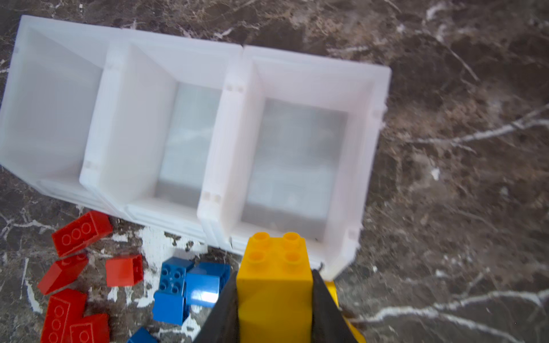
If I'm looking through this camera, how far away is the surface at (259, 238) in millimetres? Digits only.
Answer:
101
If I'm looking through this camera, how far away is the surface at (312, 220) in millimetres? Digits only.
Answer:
225
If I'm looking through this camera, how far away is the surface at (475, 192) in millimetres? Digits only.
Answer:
206
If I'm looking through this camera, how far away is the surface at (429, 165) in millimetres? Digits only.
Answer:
213
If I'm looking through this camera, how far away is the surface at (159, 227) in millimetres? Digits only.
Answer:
217
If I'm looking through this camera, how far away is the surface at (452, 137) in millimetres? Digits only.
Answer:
212
